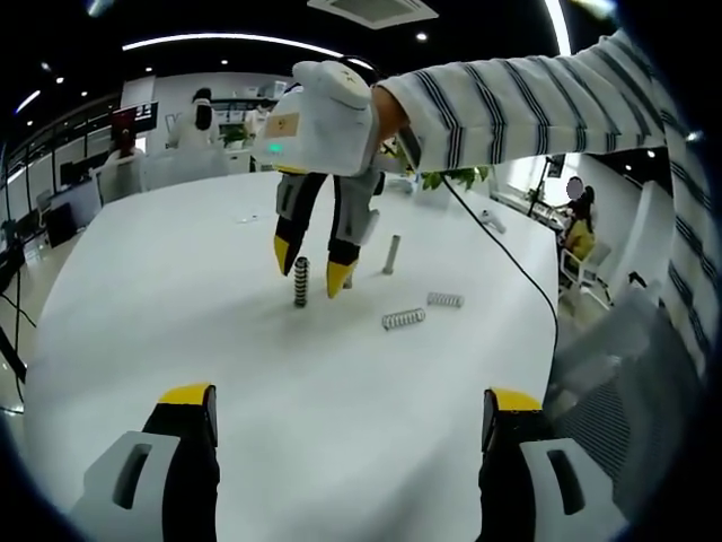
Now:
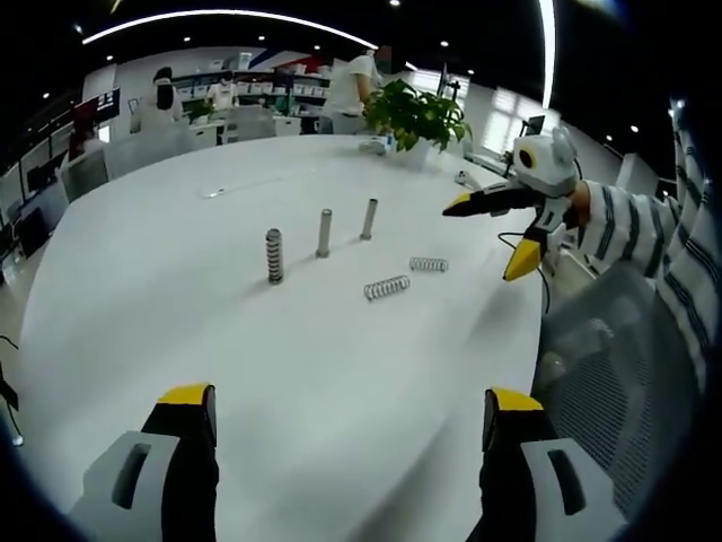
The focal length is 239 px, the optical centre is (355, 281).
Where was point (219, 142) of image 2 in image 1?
[252, 169]
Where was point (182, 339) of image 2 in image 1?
[207, 346]
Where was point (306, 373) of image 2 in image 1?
[320, 388]
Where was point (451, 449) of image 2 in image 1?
[451, 472]
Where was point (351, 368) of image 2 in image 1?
[363, 389]
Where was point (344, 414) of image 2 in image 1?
[352, 429]
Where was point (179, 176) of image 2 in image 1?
[213, 198]
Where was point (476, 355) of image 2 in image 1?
[484, 385]
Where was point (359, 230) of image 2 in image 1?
[381, 265]
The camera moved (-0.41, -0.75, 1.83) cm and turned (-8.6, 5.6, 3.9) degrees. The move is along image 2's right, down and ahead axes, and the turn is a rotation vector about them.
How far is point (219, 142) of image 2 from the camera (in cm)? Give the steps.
Same point in image 1: (252, 169)
Lens distortion: too large to triangulate
Depth by eye ≈ 216.3 cm
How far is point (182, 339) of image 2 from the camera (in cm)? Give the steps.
Same point in image 1: (207, 346)
Lens distortion: too large to triangulate
Depth by eye ≈ 16.6 cm
